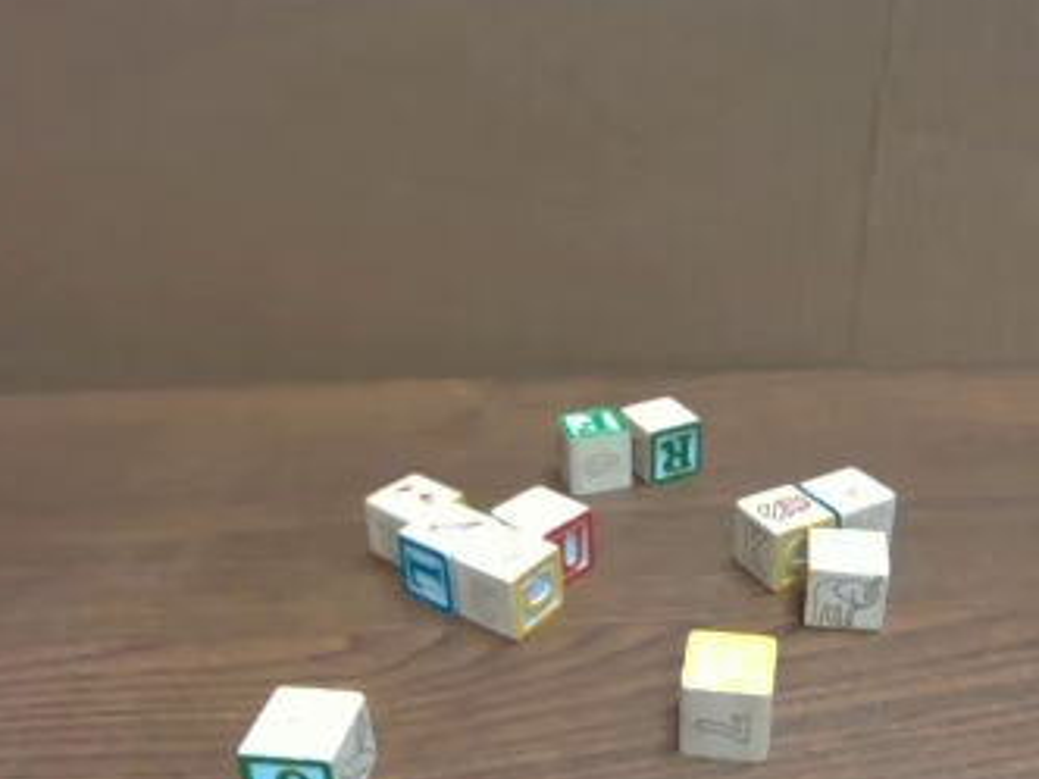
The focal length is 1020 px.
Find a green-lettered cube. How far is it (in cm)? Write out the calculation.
Location: (308, 746)
Opposite edges: (239, 750), (373, 763)
Apparent size = √((373 − 239)² + (763 − 750)²) = 135 px
Real size ≈ 4.1 cm
Depth = focal length × real size ÷ apparent size = 1020 × 4.1 ÷ 135 = 31.0 cm
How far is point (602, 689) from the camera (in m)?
0.370
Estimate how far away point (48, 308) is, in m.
0.619
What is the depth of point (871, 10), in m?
0.533
